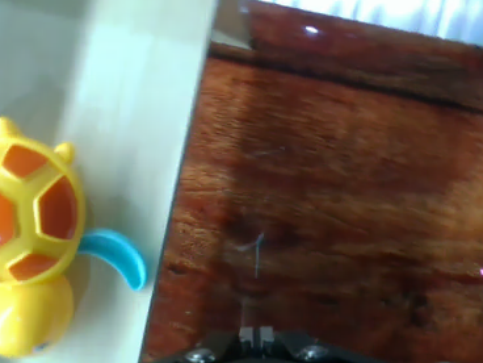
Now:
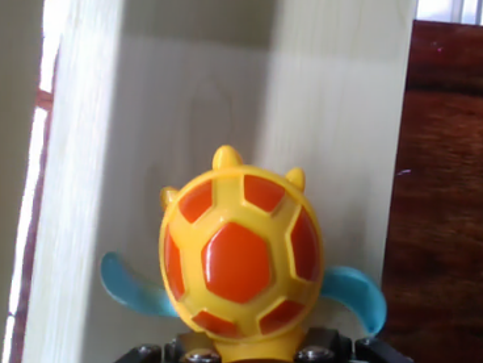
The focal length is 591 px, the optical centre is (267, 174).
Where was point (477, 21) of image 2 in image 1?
[354, 16]
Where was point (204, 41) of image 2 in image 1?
[25, 6]
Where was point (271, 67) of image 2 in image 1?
[83, 36]
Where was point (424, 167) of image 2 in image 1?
[293, 147]
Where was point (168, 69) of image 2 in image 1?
out of view
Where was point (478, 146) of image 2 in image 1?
[342, 132]
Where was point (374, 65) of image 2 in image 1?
[176, 44]
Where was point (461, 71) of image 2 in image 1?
[334, 60]
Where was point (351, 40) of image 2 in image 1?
[157, 19]
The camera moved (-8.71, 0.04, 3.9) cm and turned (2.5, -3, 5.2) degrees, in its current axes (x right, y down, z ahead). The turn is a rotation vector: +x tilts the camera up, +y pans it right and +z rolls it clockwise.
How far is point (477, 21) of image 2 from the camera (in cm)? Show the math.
Same point in image 1: (354, 16)
Lens distortion: small
With the camera's turn undone = (354, 16) rotated by (-2.5, 3, -5.2) degrees = (371, 34)
Shift in x = 371 - 477 = -106 px
Pixels from centre = 371 - 267 = 104 px
Depth = (focal length · move right - pixels from centre · move ahead) / shift = (591 · (-8.71) - 104 · 3.9) / (-106) = (-5147.61 - 405.6) / (-106) = -5553.21 / (-106) = 52.4 cm
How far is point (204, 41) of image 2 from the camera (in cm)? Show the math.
Same point in image 1: (25, 6)
Lens distortion: small
With the camera's turn undone = (25, 6) rotated by (-2.5, 3, -5.2) degrees = (50, 57)
Shift in x = 50 - 204 = -154 px
Pixels from centre = 50 - 267 = -217 px
Depth = (focal length · move right - pixels from centre · move ahead) / shift = (591 · (-8.71) - (-217) · 3.9) / (-154) = (-5147.61 - (-846.3)) / (-154) = -4301.31 / (-154) = 27.9 cm
